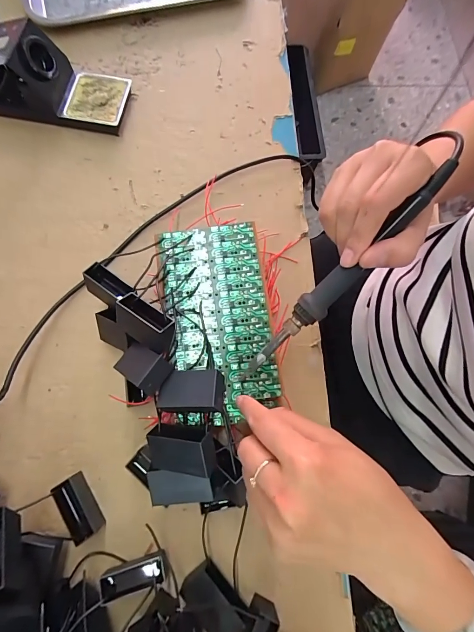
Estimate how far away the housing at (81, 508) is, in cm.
28.2
